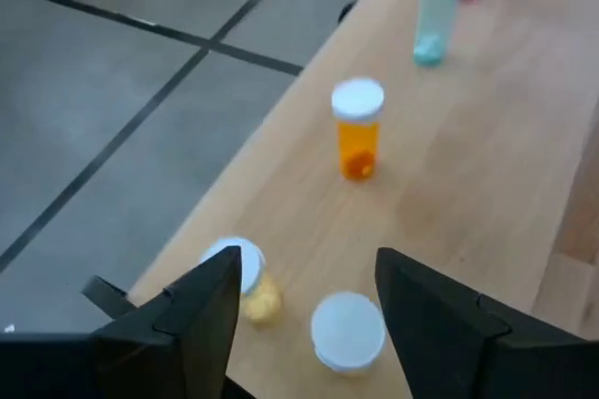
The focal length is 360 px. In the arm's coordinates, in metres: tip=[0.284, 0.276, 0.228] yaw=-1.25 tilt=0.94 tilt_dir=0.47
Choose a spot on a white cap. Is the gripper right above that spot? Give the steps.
White cap: at (348, 333)
Where the gripper would land: (326, 295)
Error right in the picture ≈ 0.007 m
Error up in the picture ≈ -0.013 m
Picture right, in the arm's axes = (cos(yaw), sin(yaw)) = (cos(-1.25), sin(-1.25)) = (0.315, -0.949)
Picture up, in the arm's axes = (-sin(yaw), cos(yaw)) = (0.949, 0.315)
Move = error right × picture right + error up × picture up = 0.007 × (0.315, -0.949) + (-0.013) × (0.949, 0.315) = (-0.010, -0.011) m
Goal = tip + move = (0.284, 0.276) + (-0.010, -0.011) = (0.274, 0.265) m
Length of the move = √((-0.010)² + (-0.011)²) = 0.015 m
Lined up (within 0.02 m)? 0.015 < 0.02, so yes
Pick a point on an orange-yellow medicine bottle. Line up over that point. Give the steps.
Orange-yellow medicine bottle: at (358, 93)
Where the gripper would land: (326, 295)
Error right in the picture ≈ 0.025 m
Error up in the picture ≈ 0.102 m
Picture right, in the arm's axes = (cos(yaw), sin(yaw)) = (cos(-1.25), sin(-1.25)) = (0.315, -0.949)
Picture up, in the arm's axes = (-sin(yaw), cos(yaw)) = (0.949, 0.315)
Move = error right × picture right + error up × picture up = 0.025 × (0.315, -0.949) + 0.102 × (0.949, 0.315) = (0.105, 0.008) m
Goal = tip + move = (0.284, 0.276) + (0.105, 0.008) = (0.389, 0.284) m
Length of the move = √(0.105² + 0.008²) = 0.105 m
Lined up to begin with (within 0.02 m)? 0.105 ≥ 0.02, so no
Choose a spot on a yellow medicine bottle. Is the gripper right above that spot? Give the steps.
Yellow medicine bottle: at (256, 284)
Where the gripper would land: (326, 295)
Error right in the picture ≈ -0.028 m
Error up in the picture ≈ 0.008 m
Picture right, in the arm's axes = (cos(yaw), sin(yaw)) = (cos(-1.25), sin(-1.25)) = (0.315, -0.949)
Picture up, in the arm's axes = (-sin(yaw), cos(yaw)) = (0.949, 0.315)
Move = error right × picture right + error up × picture up = -0.028 × (0.315, -0.949) + 0.008 × (0.949, 0.315) = (-0.001, 0.029) m
Goal = tip + move = (0.284, 0.276) + (-0.001, 0.029) = (0.283, 0.305) m
Length of the move = √((-0.001)² + 0.029²) = 0.029 m
Lined up (within 0.02 m)? 0.029 ≥ 0.02, so no
